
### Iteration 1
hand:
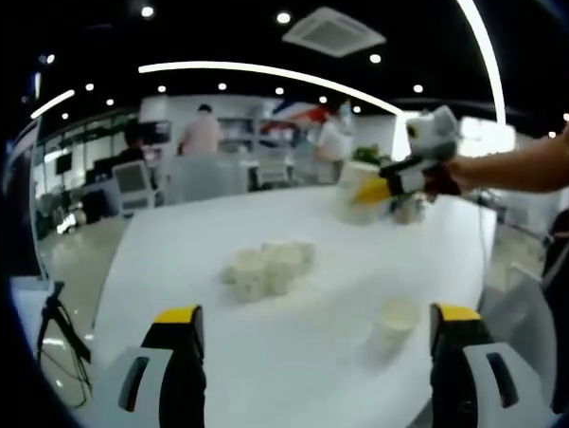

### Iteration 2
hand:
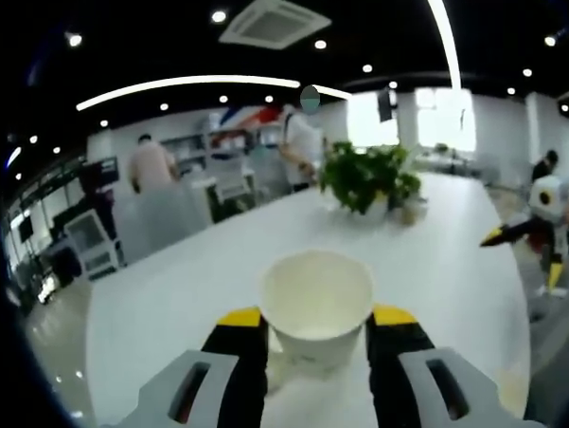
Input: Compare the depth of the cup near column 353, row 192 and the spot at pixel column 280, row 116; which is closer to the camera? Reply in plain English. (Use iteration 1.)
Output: The cup near column 353, row 192, by the look of it.
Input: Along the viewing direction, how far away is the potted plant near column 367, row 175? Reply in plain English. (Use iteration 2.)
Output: Close to 562 millimeters.
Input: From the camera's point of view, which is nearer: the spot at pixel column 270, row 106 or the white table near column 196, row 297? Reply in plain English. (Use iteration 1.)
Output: I'd say the white table near column 196, row 297.
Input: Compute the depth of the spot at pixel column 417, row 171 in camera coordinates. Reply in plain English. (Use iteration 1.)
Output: Roughly 226 millimeters.
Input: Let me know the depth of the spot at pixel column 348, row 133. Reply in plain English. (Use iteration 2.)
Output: Looks like 5720 millimeters.
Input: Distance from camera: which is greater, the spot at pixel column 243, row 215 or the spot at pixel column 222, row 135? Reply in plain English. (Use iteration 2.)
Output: the spot at pixel column 222, row 135
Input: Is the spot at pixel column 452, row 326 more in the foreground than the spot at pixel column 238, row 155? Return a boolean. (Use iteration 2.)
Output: True
